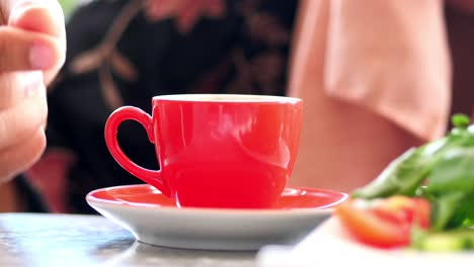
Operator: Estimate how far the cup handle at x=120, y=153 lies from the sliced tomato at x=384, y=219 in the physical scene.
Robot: It's about 21 cm.
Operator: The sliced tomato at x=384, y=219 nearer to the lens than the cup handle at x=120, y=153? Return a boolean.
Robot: True
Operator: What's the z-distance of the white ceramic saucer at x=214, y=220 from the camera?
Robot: The camera is 71 cm from the white ceramic saucer at x=214, y=220.
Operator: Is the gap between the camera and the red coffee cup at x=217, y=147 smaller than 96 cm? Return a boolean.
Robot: True
